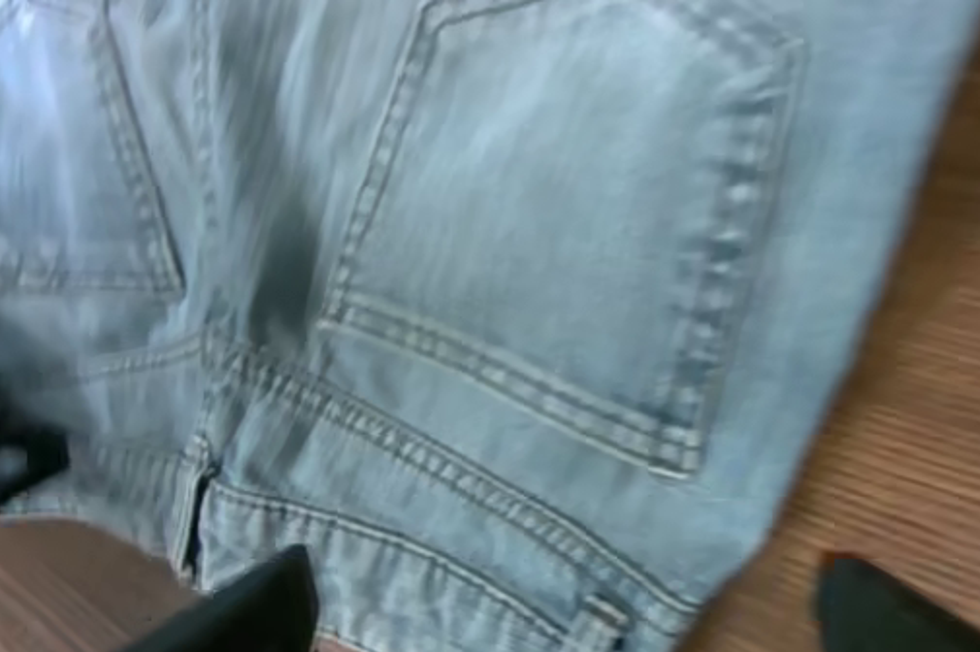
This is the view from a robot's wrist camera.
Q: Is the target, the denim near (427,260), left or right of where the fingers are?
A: Left.
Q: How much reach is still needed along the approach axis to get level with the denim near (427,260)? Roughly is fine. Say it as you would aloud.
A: One hundred thirty-six millimetres.
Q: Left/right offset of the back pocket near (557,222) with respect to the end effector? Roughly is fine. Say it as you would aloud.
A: Eight millimetres to the left.
